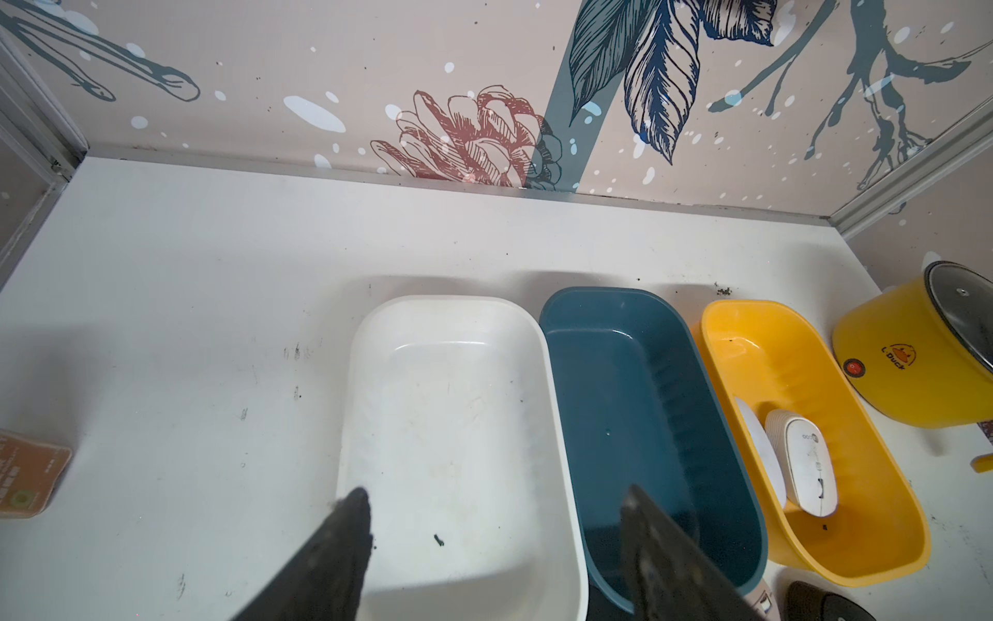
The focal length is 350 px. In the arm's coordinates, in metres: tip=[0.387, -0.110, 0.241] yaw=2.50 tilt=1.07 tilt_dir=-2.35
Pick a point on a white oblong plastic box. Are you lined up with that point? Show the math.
White oblong plastic box: at (453, 447)
Where the gripper would land, going straight down: (427, 532)
Offset right in the picture ≈ 0.017 m
Offset up in the picture ≈ 0.061 m
Picture right, in the arm's axes = (cos(yaw), sin(yaw)) = (cos(2.50), sin(2.50)) = (-0.801, 0.598)
Picture up, in the arm's axes = (-sin(yaw), cos(yaw)) = (-0.598, -0.801)
Move = offset right · picture right + offset up · picture up = 0.017 · (-0.801, 0.598) + 0.061 · (-0.598, -0.801) = (-0.050, -0.039) m
Target = tip + move = (0.387, -0.110) + (-0.050, -0.039) = (0.337, -0.149) m
Length of the move = √((-0.050)² + (-0.039)²) = 0.063 m
Lined up (within 0.02 m)? 0.063 ≥ 0.02, so no
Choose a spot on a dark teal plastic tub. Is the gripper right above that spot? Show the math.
Dark teal plastic tub: at (646, 432)
Where the gripper would land, going straight down: (427, 532)
Offset right in the picture ≈ 0.215 m
Offset up in the picture ≈ 0.083 m
Picture right, in the arm's axes = (cos(yaw), sin(yaw)) = (cos(2.50), sin(2.50)) = (-0.801, 0.598)
Picture up, in the arm's axes = (-sin(yaw), cos(yaw)) = (-0.598, -0.801)
Move = offset right · picture right + offset up · picture up = 0.215 · (-0.801, 0.598) + 0.083 · (-0.598, -0.801) = (-0.222, 0.062) m
Target = tip + move = (0.387, -0.110) + (-0.222, 0.062) = (0.165, -0.048) m
Length of the move = √((-0.222)² + 0.062²) = 0.230 m
Lined up (within 0.02 m)? 0.230 ≥ 0.02, so no
